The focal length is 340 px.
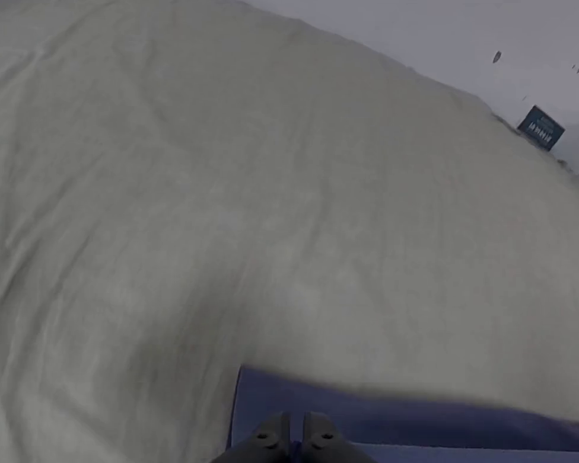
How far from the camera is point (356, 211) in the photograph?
0.332 m

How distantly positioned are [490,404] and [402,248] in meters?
0.173

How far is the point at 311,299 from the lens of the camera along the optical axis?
250 millimetres

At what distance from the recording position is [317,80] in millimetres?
525

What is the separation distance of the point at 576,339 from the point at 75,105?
69.8 cm

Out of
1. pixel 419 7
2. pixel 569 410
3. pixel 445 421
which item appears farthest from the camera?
pixel 419 7

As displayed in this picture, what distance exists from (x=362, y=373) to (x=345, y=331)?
1.37 inches

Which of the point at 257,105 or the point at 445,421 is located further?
the point at 257,105

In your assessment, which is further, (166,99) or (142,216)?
(166,99)

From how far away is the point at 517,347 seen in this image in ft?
0.959

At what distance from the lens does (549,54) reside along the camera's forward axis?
31.64 inches

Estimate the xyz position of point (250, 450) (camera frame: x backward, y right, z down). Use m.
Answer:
(-0.078, -0.011, 0.059)

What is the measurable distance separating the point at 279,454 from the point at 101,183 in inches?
10.21

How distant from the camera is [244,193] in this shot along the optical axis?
0.979ft

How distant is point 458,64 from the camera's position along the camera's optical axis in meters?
0.932

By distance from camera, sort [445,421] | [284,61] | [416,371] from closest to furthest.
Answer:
[445,421]
[416,371]
[284,61]

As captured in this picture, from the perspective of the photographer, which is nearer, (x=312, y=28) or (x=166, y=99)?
(x=166, y=99)

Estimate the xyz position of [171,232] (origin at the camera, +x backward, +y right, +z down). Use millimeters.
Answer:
(-249, -90, -1)

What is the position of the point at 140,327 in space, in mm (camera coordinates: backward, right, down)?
(-194, -95, 59)

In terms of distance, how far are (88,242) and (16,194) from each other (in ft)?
0.298

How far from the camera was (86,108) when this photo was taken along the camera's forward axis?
311 mm

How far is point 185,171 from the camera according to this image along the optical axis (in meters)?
0.294

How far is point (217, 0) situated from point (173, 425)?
97.9cm
